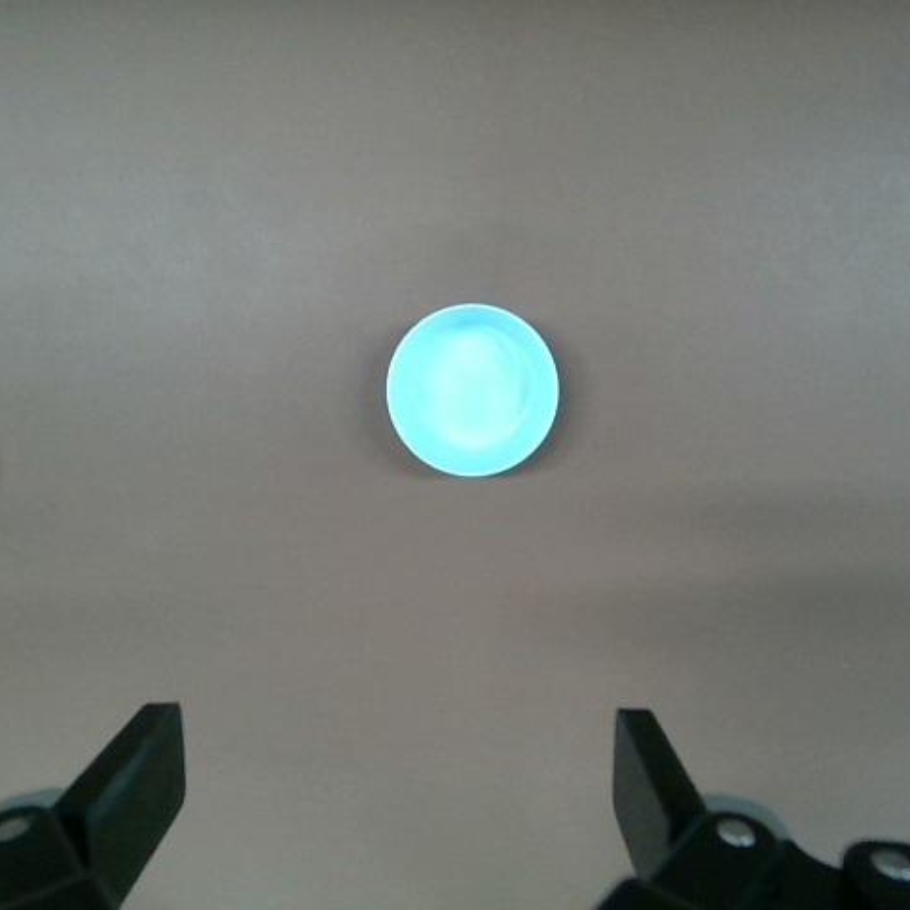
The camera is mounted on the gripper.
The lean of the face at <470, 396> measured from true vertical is 89°.
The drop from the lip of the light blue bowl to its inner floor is 2.5 cm.
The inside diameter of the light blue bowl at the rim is 11.5 cm.
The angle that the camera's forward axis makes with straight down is 8°.
